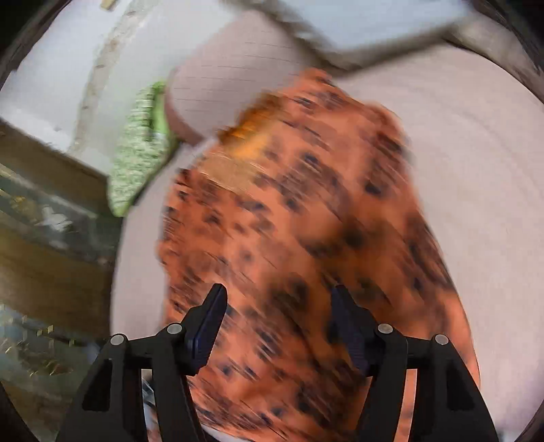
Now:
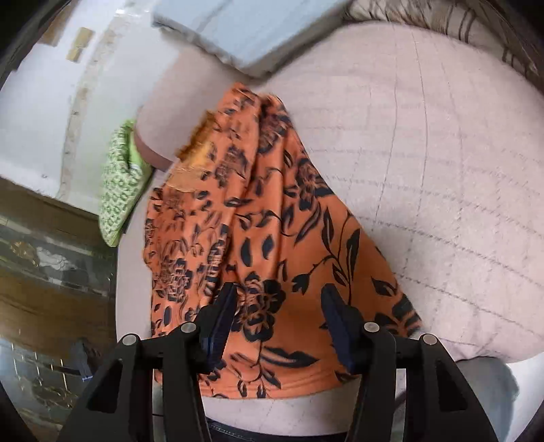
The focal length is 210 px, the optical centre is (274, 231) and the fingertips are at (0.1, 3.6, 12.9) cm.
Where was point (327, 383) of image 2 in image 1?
out of view
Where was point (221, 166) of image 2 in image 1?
[290, 176]
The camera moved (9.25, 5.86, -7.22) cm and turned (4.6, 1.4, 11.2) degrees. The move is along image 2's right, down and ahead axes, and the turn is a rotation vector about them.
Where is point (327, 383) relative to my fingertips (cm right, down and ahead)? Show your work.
Match in image 1: out of view, so can't triangulate
Estimated depth ≈ 13.5 cm
Right of the camera ≈ 4.4 cm
Down from the camera ≈ 12.5 cm
Offset = (right, down, depth) - fingertips = (4.4, 12.5, 13.5) - (0.1, 3.6, 12.9) = (4.3, 8.9, 0.6) cm
Is that point where the fingertips would close? no
